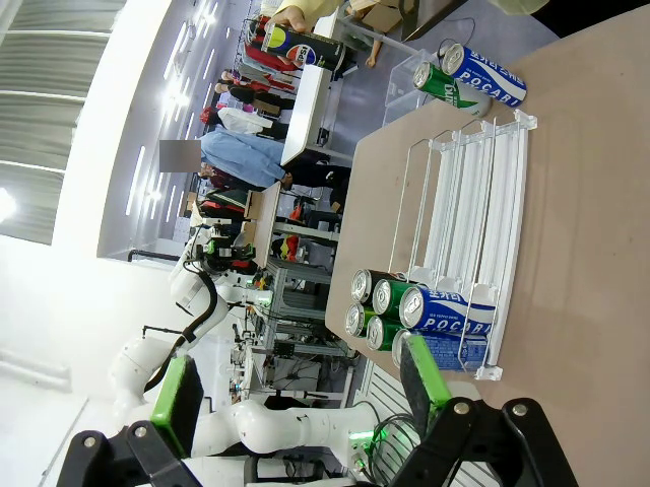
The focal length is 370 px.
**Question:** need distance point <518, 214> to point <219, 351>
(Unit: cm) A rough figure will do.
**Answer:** 276 centimetres

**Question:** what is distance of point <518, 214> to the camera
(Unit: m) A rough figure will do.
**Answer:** 0.47 metres

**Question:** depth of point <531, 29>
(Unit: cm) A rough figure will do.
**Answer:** 142 centimetres

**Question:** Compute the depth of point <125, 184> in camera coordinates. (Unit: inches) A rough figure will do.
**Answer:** 145 inches

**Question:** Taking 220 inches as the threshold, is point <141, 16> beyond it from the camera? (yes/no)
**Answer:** No

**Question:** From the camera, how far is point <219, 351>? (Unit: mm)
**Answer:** 2836 millimetres

